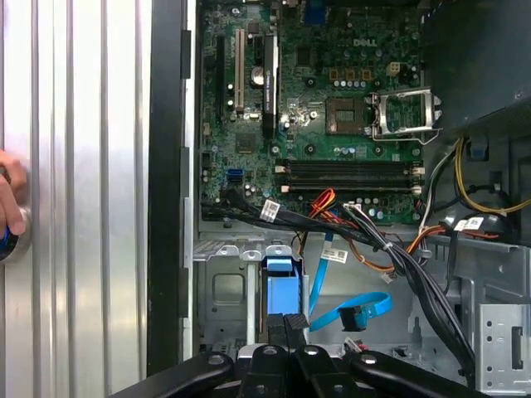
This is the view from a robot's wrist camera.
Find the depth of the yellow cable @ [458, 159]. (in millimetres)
345 millimetres
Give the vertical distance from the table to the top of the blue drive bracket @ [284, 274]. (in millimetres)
160 millimetres
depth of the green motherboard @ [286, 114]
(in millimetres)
363 millimetres
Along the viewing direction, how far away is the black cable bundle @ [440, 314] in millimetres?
256 millimetres
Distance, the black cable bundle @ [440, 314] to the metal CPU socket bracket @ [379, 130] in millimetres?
197 millimetres
